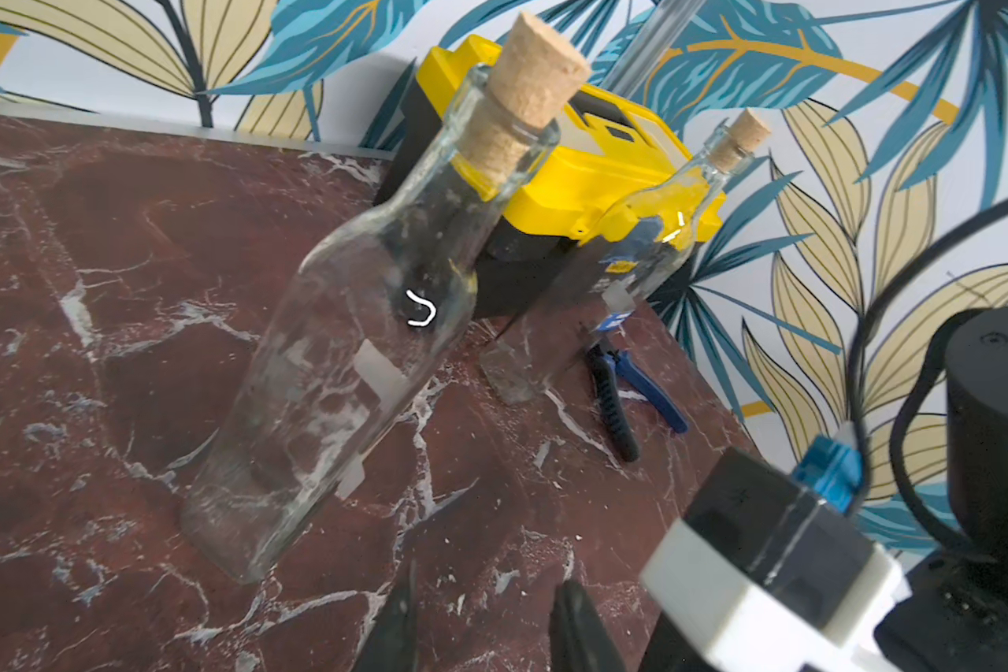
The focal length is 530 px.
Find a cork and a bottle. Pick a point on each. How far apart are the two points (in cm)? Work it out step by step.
Cork: pixel (746, 132), depth ≈ 32.6 cm
Bottle: pixel (379, 299), depth ≈ 16.5 cm
Gap across the image ≈ 21.7 cm
Depth gap = 32.6 - 16.5 = 16.1 cm
Total distance = √(gap across the image² + depth gap²) = √(21.7² + 16.1²) = 27.0 cm
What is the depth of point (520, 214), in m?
0.372
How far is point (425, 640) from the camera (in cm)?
30.4
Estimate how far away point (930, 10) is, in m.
0.560
